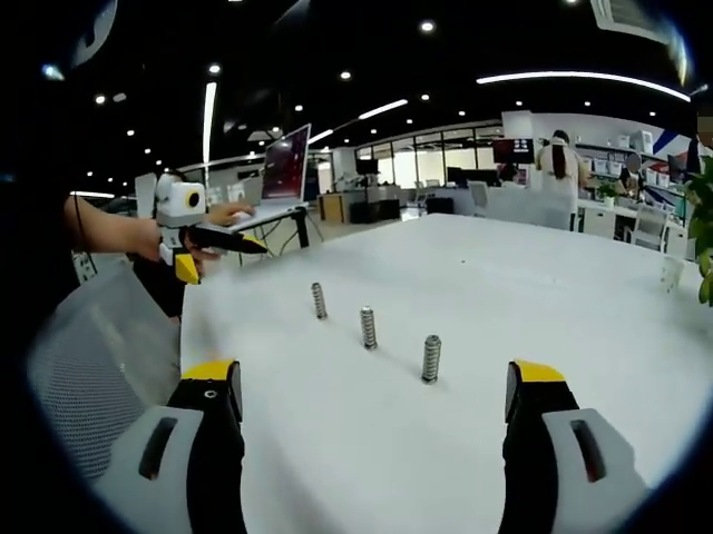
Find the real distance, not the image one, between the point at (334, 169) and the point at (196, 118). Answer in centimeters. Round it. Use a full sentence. The straight-line distance between the point at (334, 169) and the point at (196, 118) is 357 cm.
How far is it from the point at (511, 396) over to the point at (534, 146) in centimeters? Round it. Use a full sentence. In the real scene, the point at (511, 396) and the point at (534, 146) are separated by 350 cm, point to point.
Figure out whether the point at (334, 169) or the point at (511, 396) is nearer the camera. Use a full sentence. Of the point at (511, 396) and the point at (334, 169), nearest the camera position is the point at (511, 396).
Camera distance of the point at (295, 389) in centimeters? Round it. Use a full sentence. Relative to the camera, the point at (295, 389) sits at a depth of 22 cm.
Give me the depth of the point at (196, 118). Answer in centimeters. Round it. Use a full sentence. Measured from the camera, the point at (196, 118) is 292 cm away.
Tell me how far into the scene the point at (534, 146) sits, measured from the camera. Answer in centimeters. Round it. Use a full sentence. The range from the camera to the point at (534, 146) is 228 cm.
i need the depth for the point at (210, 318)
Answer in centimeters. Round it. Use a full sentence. The distance from the camera to the point at (210, 318) comes out to 37 cm.
